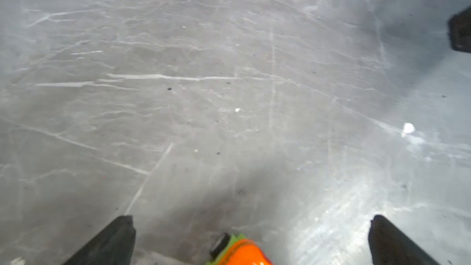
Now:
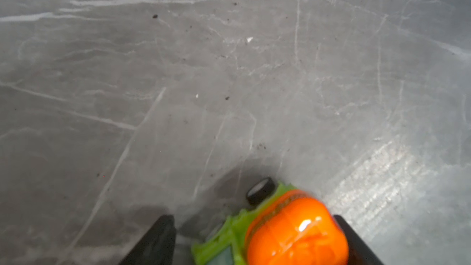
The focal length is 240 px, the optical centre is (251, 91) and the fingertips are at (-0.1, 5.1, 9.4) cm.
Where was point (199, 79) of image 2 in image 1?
[198, 137]
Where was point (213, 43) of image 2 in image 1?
[210, 111]
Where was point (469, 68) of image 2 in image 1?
[393, 139]
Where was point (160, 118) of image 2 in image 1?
[167, 166]
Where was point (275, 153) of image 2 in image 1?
[251, 197]
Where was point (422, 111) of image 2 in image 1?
[359, 170]
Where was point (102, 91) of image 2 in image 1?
[125, 143]
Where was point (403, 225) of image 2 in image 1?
[342, 257]
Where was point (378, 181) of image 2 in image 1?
[325, 221]
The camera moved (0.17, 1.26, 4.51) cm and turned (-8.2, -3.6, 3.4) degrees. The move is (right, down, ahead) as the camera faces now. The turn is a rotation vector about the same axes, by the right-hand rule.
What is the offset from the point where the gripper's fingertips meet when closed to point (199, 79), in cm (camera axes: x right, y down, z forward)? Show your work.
Match in image 1: (198, 137)
Lens distortion: small, but non-square pixels can throw off triangulation
Depth: about 11.3 cm
Right of the camera = (x - centre x) * depth / focal length = (199 - 251) * 11.3 / 240 = -2.4 cm
Down from the camera = (y - centre y) * depth / focal length = (79 - 91) * 11.3 / 240 = -0.6 cm
From the fingertips = (right, down, depth) - fingertips = (-2.4, -0.6, 11.3) - (-0.1, 5.1, 9.4) = (-2.3, -5.7, 1.9) cm
Would the fingertips close on that exact spot? no
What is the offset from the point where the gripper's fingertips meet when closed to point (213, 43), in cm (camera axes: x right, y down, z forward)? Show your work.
Match in image 1: (210, 111)
Lens distortion: small, but non-square pixels can throw off triangulation
Depth: about 11.7 cm
Right of the camera = (x - centre x) * depth / focal length = (213 - 251) * 11.7 / 240 = -1.9 cm
Down from the camera = (y - centre y) * depth / focal length = (43 - 91) * 11.7 / 240 = -2.3 cm
From the fingertips = (right, down, depth) - fingertips = (-1.9, -2.3, 11.7) - (-0.1, 5.1, 9.4) = (-1.8, -7.4, 2.3) cm
Would the fingertips close on that exact spot? no
